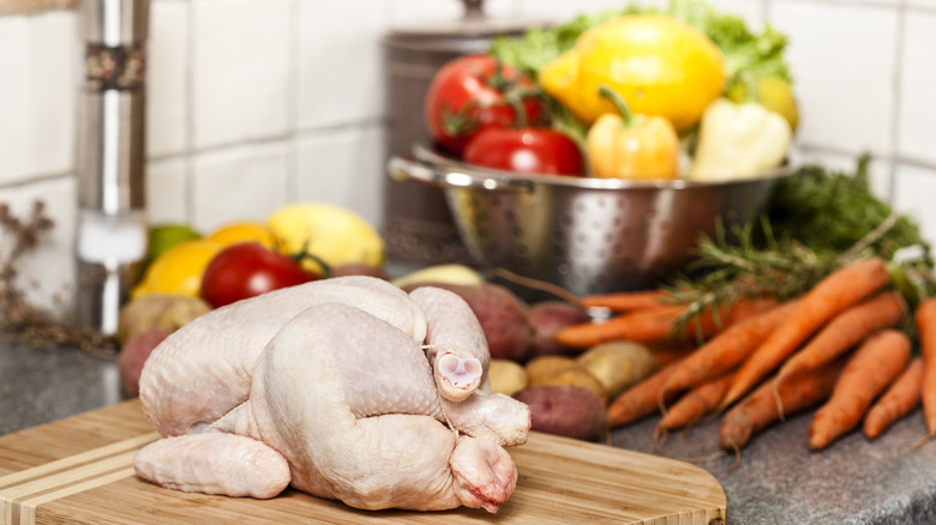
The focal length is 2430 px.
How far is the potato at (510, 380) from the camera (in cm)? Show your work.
Edges: (488, 378), (528, 378)
Physical size ≈ 2.4 cm
Size in the image = 528 − 488 = 40 px
Distance from the camera = focal length × physical size / size in the image = 2430 × 2.4 / 40 = 145.8 cm
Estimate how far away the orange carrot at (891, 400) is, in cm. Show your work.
Edges: (924, 369), (866, 436)
Physical size ≈ 5.5 cm
Size in the image = √((924 − 866)² + (436 − 369)²) = 89 px
Distance from the camera = focal length × physical size / size in the image = 2430 × 5.5 / 89 = 150.2 cm
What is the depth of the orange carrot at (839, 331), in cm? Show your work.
Edges: (775, 378), (905, 305)
Physical size ≈ 9.3 cm
Size in the image = √((905 − 775)² + (378 − 305)²) = 149 px
Distance from the camera = focal length × physical size / size in the image = 2430 × 9.3 / 149 = 151.7 cm
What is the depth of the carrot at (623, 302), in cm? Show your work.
Edges: (580, 301), (664, 296)
Physical size ≈ 5.6 cm
Size in the image = √((664 − 580)² + (301 − 296)²) = 84 px
Distance from the camera = focal length × physical size / size in the image = 2430 × 5.6 / 84 = 162.0 cm
